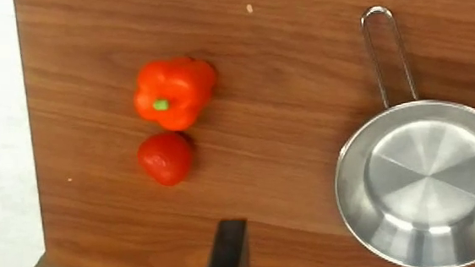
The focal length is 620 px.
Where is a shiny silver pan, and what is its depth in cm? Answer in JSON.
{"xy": [430, 186], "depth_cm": 45.9}
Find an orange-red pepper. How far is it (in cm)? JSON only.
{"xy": [173, 90], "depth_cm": 40.8}
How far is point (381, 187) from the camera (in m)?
0.468
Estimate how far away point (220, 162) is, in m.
0.498
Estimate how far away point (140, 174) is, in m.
0.520
